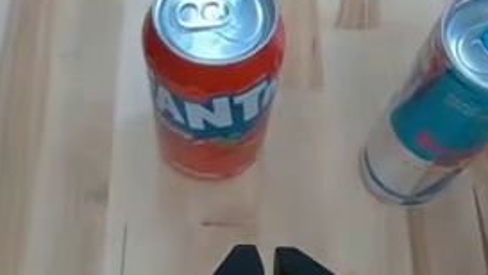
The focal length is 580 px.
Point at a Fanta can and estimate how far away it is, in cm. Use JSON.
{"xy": [213, 66], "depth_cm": 24.3}
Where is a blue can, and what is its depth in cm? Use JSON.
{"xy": [460, 95], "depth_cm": 24.0}
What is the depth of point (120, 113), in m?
0.37
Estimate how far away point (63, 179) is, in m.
0.35
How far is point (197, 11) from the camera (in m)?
0.25
